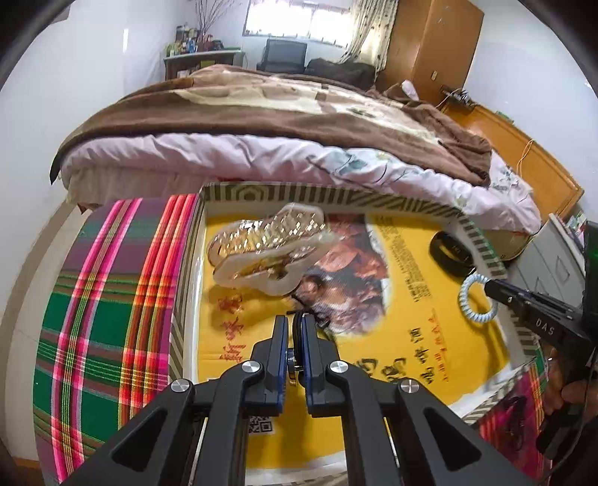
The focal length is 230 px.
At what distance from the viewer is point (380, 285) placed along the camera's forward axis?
19.0cm

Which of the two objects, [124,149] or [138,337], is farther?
[124,149]

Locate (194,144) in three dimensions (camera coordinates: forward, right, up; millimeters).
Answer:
(411, -219, 251)

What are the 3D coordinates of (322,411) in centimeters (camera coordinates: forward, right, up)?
(6.8, 0.9, -5.2)

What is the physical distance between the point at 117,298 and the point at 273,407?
0.521 feet

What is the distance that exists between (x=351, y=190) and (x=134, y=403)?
0.864 ft

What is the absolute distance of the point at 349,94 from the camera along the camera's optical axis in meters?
1.181

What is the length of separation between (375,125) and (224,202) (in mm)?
778

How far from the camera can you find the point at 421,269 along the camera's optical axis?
21.2 centimetres

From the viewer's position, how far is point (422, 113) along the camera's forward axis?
3.750ft

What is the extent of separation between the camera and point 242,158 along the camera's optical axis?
0.434 meters

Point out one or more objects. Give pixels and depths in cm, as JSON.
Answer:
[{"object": "tray", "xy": [482, 239], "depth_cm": 22.3}]

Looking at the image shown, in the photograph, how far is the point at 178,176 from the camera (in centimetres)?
43.8

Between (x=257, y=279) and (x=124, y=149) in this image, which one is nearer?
(x=257, y=279)

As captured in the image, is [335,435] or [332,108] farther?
[332,108]

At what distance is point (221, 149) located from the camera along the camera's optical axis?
423 mm

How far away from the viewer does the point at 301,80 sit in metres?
1.256

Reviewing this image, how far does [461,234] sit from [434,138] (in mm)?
1034
